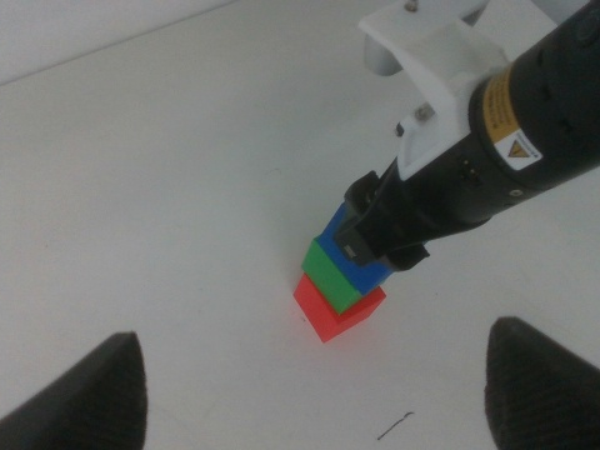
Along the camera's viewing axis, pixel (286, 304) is 19.6 in out.
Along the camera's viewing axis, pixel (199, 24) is 26.5 in out.
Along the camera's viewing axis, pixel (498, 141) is 9.2 in out.
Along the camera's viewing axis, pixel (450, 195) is 10.6 in out.
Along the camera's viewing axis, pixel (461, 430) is 18.1 in out.
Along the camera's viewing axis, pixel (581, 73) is 7.8 in out.
